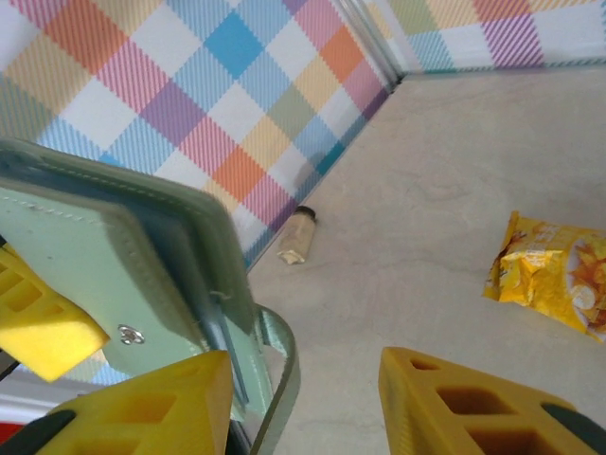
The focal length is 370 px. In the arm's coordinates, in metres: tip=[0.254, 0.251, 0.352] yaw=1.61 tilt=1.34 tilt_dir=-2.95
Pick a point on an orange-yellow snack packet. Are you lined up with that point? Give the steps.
Orange-yellow snack packet: pixel (547, 269)
Going straight down, the gripper lands: below the image
Gap right in the image ≈ 0.095 m
Gap up in the image ≈ 0.187 m
Image right, in the arm's axes = (cos(yaw), sin(yaw)) = (cos(1.61), sin(1.61)) = (-0.039, 0.999)
Image up, in the arm's axes = (-sin(yaw), cos(yaw)) = (-0.999, -0.039)
Move = gap right × image right + gap up × image up = 0.095 × (-0.039, 0.999) + 0.187 × (-0.999, -0.039) = (-0.191, 0.088) m
New position = tip + move = (0.254, 0.251) + (-0.191, 0.088) = (0.063, 0.339) m
Distance to move = √((-0.191)² + 0.088²) = 0.210 m
Lined up (within 0.02 m)? 0.210 ≥ 0.02, so no
